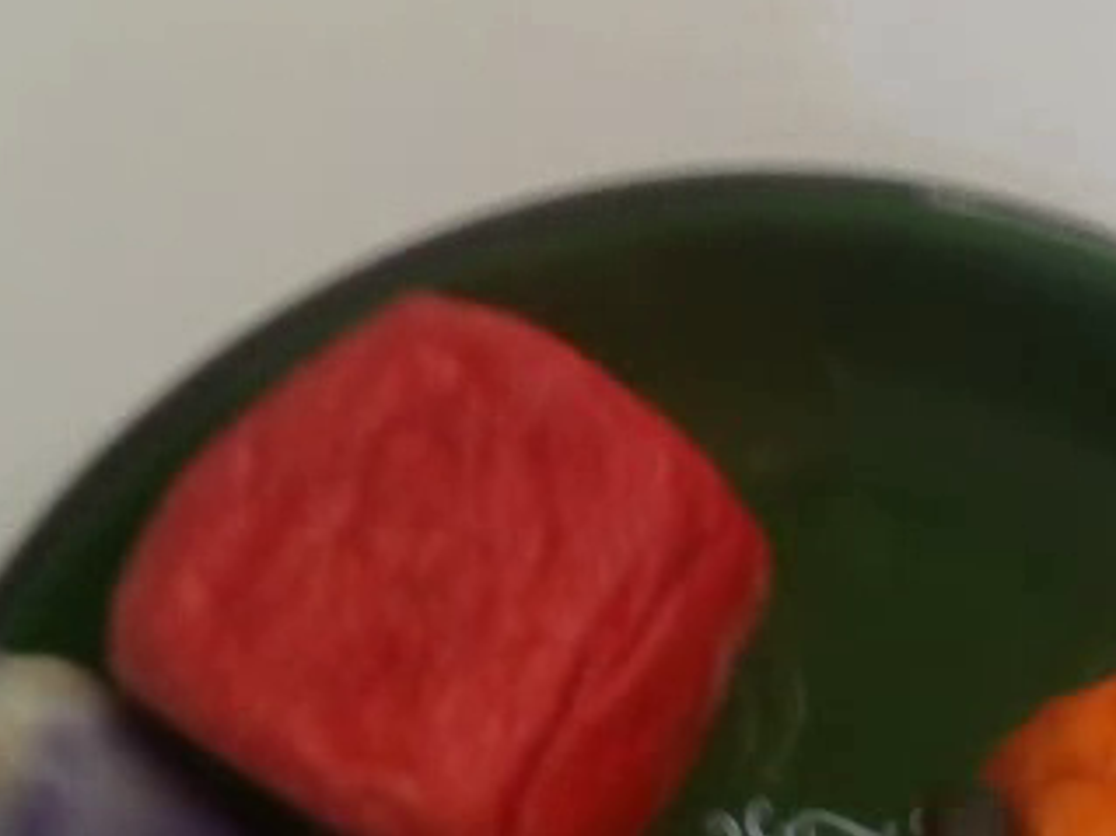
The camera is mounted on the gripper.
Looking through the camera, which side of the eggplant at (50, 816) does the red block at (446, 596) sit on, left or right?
Right.
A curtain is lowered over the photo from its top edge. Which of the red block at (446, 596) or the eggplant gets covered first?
The red block.
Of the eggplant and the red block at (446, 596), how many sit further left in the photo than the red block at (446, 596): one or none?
One.
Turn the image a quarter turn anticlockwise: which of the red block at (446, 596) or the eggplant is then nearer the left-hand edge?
The red block.
